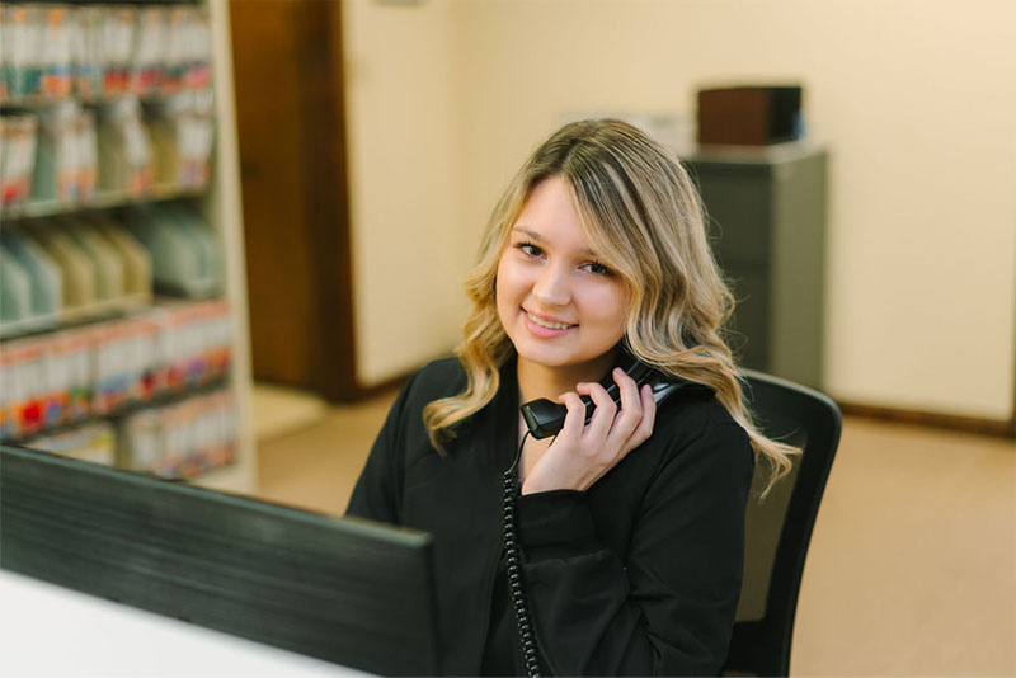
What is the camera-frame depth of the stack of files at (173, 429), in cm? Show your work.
Opposite edges: (122, 453), (237, 421)
Real span parallel to the image plane ≈ 36.6 cm
Apparent span = √((237 - 122)² + (453 - 421)²) = 119 px
Focal length ≈ 1160 px
Distance = focal length · real span / apparent span = 1160 · 36.6 / 119 = 356.8 cm
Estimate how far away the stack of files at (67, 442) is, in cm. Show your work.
Opposite edges: (28, 443), (114, 462)
Real span parallel to the image plane ≈ 25.1 cm
Apparent span = √((114 - 28)² + (462 - 443)²) = 88 px
Distance = focal length · real span / apparent span = 1160 · 25.1 / 88 = 330.9 cm
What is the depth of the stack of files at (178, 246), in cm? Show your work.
Opposite edges: (126, 227), (211, 227)
Real span parallel to the image plane ≈ 26.1 cm
Apparent span = 211 - 126 = 85 px
Distance = focal length · real span / apparent span = 1160 · 26.1 / 85 = 356.2 cm
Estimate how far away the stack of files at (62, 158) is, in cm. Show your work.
Opposite edges: (72, 99), (62, 204)
Real span parallel to the image plane ≈ 28.2 cm
Apparent span = √((72 - 62)² + (204 - 99)²) = 105 px
Distance = focal length · real span / apparent span = 1160 · 28.2 / 105 = 311.5 cm
